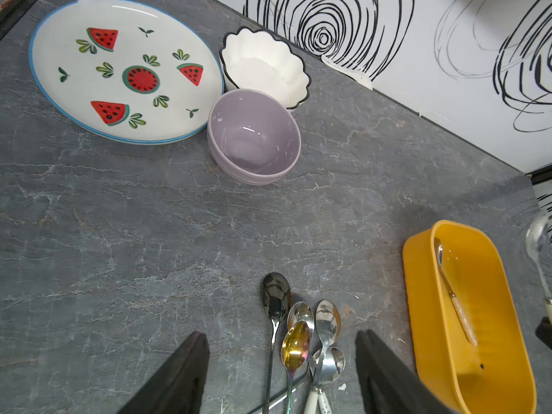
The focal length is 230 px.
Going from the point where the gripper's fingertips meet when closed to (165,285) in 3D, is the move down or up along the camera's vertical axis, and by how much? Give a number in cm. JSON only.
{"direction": "down", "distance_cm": 2.8}

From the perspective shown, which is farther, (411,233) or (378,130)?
(378,130)

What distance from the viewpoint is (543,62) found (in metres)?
0.451

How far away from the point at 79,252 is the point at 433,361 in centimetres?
43.0

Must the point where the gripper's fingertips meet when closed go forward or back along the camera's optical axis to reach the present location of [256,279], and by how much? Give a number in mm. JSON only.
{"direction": "forward", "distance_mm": 192}

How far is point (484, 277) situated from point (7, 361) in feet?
1.999

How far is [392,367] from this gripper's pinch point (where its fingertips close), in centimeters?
4.2

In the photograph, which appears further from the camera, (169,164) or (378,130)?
(378,130)

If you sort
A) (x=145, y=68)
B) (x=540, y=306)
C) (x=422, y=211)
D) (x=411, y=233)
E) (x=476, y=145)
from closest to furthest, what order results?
(x=145, y=68), (x=411, y=233), (x=422, y=211), (x=540, y=306), (x=476, y=145)

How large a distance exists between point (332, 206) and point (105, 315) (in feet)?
1.001

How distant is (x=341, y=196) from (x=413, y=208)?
0.165m

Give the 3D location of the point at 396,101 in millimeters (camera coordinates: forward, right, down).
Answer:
(559, 294, -240)

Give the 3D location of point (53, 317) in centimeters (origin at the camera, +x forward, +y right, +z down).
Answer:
(21.1, -20.0, 9.3)

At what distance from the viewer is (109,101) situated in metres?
0.282

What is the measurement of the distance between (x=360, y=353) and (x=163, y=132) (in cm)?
30.0

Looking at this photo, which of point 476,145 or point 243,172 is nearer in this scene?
point 243,172

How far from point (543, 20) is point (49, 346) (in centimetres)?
81.4

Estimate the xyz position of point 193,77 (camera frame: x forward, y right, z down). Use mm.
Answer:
(335, -117, -172)

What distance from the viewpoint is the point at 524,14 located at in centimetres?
39.7

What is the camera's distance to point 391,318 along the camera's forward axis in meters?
0.339

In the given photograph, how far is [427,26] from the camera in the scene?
1.421 feet

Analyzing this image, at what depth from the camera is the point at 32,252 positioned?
0.723 ft

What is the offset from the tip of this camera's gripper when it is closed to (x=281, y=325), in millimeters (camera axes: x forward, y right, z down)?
(185, 5, 84)

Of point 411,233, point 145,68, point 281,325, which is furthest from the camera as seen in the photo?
point 411,233

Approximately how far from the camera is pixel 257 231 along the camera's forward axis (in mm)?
306

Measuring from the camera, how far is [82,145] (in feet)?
0.866

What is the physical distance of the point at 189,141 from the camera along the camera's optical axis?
31.2 cm
